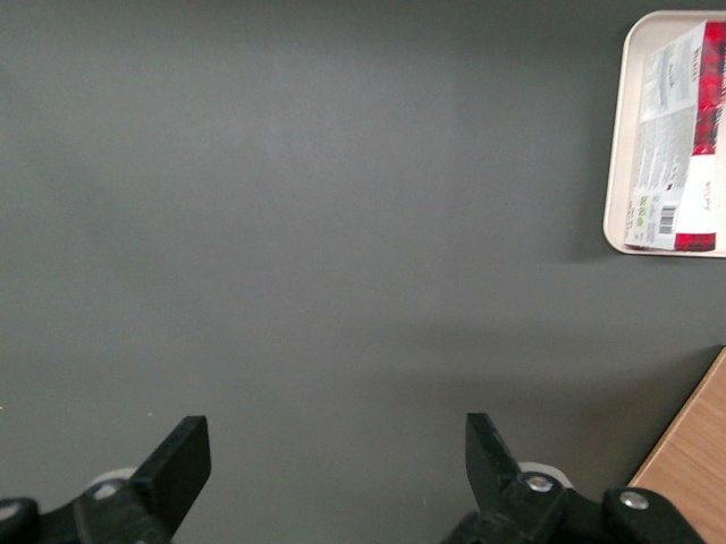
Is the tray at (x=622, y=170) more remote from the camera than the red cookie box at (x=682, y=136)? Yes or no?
Yes
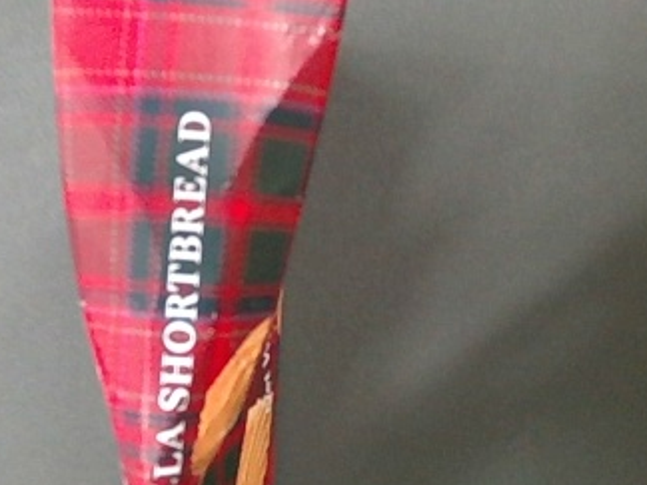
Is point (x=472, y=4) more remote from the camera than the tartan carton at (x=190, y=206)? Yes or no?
Yes
